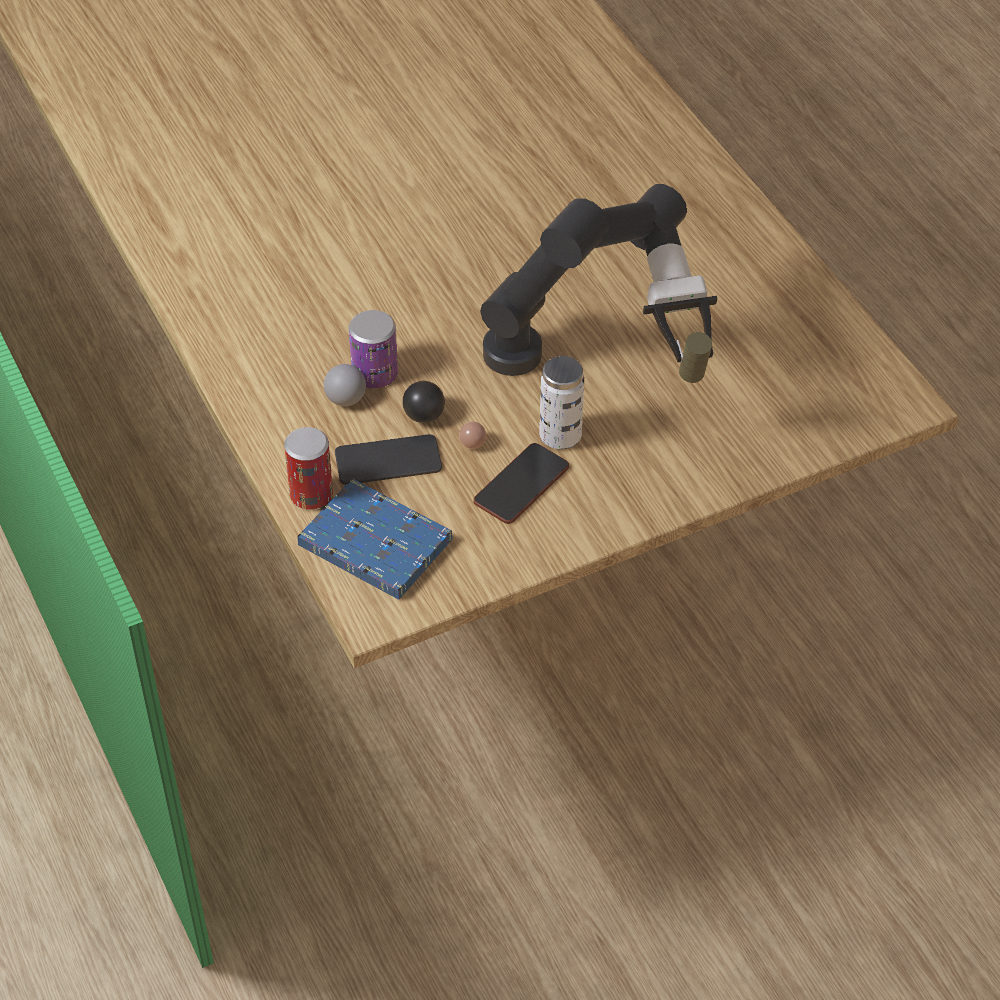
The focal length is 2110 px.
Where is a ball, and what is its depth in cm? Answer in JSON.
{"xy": [423, 401], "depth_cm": 326.7}
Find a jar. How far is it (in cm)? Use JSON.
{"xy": [561, 402], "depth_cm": 319.3}
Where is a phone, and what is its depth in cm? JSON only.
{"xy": [521, 483], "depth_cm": 322.5}
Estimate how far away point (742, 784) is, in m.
3.657
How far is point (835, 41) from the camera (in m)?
4.999
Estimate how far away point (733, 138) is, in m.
4.769
